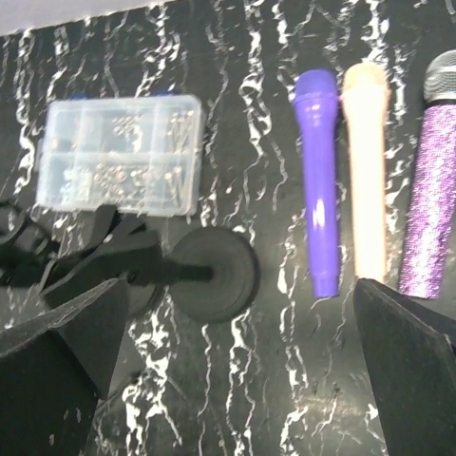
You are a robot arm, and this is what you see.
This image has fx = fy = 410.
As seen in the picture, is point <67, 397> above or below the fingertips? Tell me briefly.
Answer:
Point <67, 397> appears below the fingertips in the picture.
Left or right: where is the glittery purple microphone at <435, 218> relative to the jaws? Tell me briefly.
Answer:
Right, no doubt.
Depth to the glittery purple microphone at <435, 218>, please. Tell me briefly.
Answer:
37.9 cm or so.
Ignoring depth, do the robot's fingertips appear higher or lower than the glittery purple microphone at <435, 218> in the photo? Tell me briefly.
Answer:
The robot's fingertips are lower in the photo.
